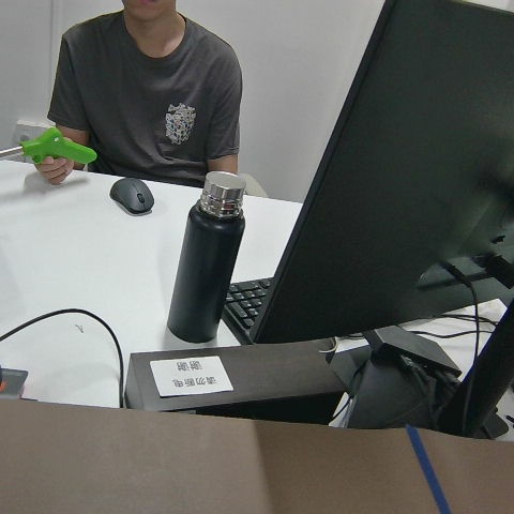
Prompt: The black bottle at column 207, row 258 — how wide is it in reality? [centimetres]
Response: About 7.2 cm

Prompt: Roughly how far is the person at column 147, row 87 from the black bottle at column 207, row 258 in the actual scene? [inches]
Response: About 28.7 in

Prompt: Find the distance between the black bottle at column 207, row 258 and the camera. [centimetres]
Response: About 59.1 cm

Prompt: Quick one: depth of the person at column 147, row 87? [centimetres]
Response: About 118.5 cm

